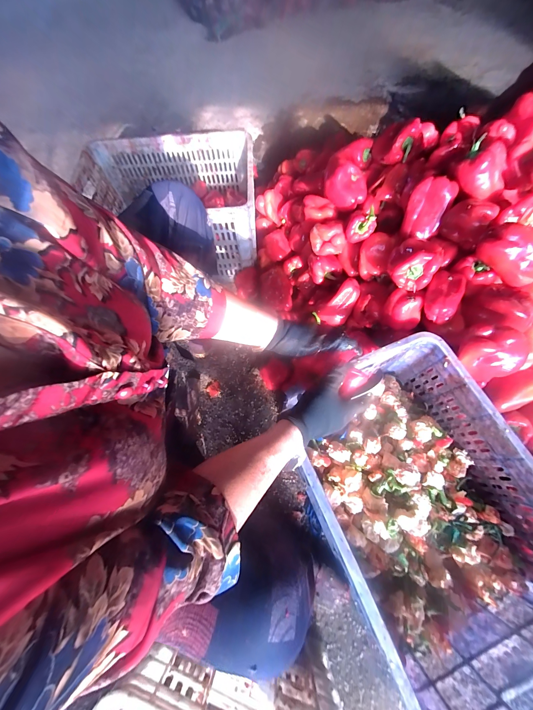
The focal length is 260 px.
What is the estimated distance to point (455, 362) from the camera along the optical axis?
1.593 ft

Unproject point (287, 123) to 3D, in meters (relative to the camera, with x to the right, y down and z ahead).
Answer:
(0.101, -1.100, 1.219)

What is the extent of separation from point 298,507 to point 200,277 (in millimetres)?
594

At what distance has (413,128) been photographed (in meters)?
0.608

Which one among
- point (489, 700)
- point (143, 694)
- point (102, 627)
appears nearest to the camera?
point (102, 627)

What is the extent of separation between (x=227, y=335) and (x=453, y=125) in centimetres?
77.1

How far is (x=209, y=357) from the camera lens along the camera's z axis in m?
0.801

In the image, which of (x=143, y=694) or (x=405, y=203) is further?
(x=405, y=203)

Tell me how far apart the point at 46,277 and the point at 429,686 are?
29.79 inches

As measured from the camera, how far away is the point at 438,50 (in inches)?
57.45

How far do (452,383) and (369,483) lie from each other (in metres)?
0.260

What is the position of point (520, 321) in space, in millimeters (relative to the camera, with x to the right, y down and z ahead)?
(475, -63, 479)

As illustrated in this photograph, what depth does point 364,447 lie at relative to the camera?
533 mm

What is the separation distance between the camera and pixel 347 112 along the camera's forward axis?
3.875 ft

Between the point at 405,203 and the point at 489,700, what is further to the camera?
the point at 405,203

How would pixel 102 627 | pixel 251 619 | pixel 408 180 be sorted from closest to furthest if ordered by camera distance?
pixel 102 627 < pixel 251 619 < pixel 408 180

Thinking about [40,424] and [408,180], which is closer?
[40,424]

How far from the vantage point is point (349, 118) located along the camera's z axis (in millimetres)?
1183

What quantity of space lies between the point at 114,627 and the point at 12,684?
55mm

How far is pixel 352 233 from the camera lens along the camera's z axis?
614mm

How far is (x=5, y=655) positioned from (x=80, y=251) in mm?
219

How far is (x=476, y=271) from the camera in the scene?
1.668 ft

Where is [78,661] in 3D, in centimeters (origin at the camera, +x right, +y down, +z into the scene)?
(-9.9, 16.2, 13.6)
